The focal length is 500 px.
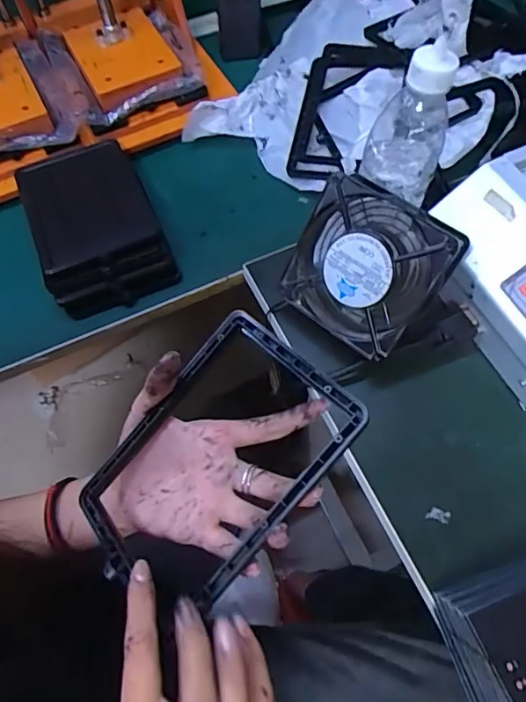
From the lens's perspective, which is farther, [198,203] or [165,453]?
[198,203]

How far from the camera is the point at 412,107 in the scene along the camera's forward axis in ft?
1.242

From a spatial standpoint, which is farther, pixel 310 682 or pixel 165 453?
pixel 310 682

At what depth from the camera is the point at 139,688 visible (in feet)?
0.792

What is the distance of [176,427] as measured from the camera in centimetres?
33.1

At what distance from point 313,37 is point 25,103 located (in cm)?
37.0

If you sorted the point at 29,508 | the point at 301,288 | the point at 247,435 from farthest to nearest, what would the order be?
the point at 301,288, the point at 29,508, the point at 247,435

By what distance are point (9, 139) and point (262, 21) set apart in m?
0.403

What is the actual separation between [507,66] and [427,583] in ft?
1.693

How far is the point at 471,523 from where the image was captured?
0.385m

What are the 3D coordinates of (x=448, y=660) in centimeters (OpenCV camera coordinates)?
(18.5, 31.0, 50.1)

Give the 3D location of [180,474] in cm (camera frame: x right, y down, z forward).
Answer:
(-5.4, 8.2, 33.0)

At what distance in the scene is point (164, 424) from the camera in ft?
1.096

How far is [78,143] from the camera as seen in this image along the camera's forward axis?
0.562 m

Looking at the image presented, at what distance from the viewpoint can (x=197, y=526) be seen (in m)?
0.301

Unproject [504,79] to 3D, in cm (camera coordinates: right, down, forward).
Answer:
(26.0, -29.2, 53.9)

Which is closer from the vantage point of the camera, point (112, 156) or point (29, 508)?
point (29, 508)

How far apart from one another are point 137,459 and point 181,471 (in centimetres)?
3.2

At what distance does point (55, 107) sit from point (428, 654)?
69.9 centimetres

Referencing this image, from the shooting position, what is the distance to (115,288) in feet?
1.607

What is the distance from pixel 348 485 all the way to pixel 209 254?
792 mm

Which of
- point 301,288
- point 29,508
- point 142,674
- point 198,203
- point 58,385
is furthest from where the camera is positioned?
point 58,385

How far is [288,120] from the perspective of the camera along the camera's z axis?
591 mm
